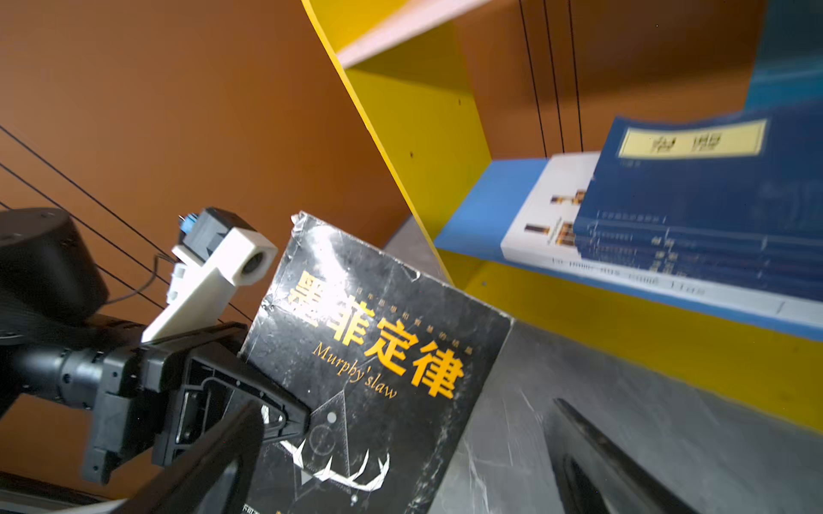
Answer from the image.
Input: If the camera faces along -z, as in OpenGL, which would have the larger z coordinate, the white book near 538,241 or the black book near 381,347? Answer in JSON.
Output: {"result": "the black book"}
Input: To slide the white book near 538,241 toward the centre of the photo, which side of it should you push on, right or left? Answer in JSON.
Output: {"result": "right"}
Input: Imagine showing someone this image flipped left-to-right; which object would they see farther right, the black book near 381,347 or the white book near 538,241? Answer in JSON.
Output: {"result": "the black book"}
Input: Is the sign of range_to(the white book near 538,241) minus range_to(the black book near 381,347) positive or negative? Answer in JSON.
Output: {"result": "positive"}
